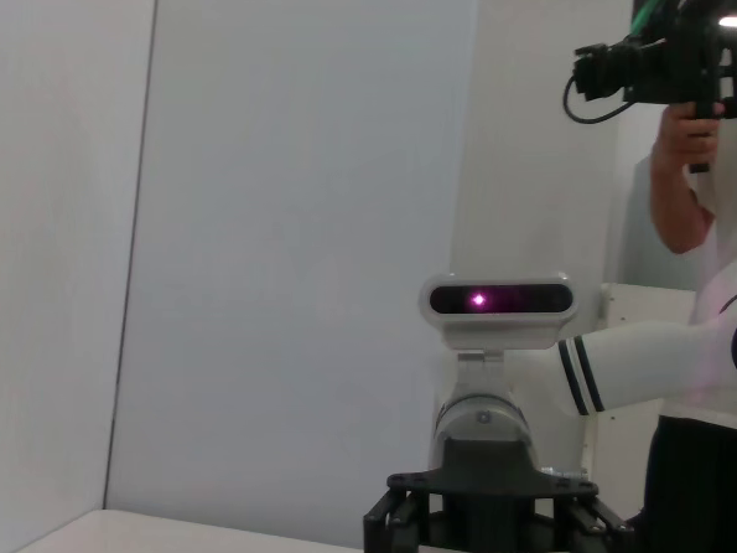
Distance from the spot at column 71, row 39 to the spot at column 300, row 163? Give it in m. 0.278
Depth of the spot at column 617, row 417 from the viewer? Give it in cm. 184.8
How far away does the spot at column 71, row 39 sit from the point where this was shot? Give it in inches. 29.2
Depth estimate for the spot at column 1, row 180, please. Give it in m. 0.650
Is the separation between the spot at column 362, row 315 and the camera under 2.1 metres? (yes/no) Yes
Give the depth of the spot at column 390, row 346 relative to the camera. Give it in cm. 87.9
